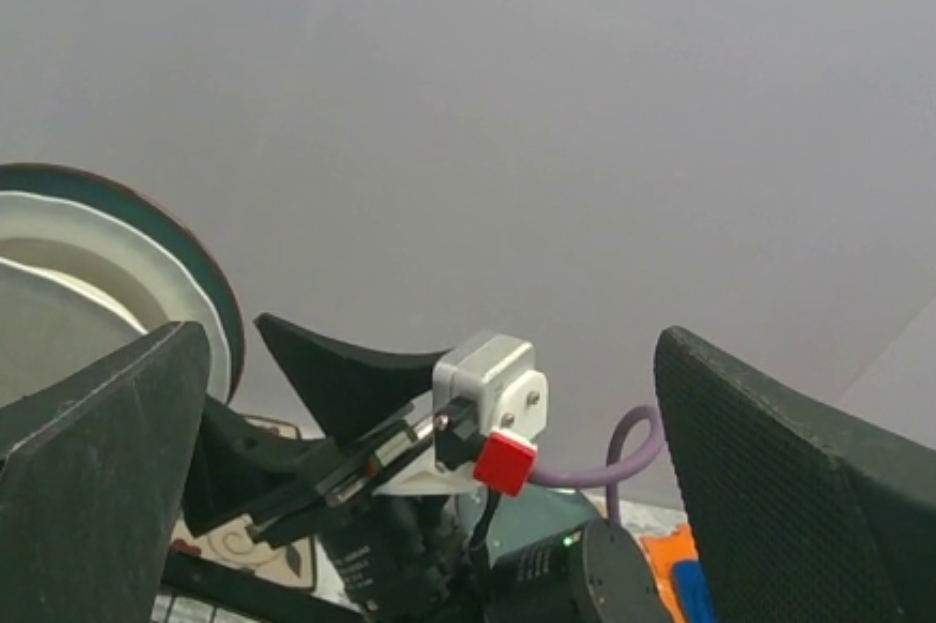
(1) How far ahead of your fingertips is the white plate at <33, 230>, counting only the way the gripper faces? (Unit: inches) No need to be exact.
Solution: 8 inches
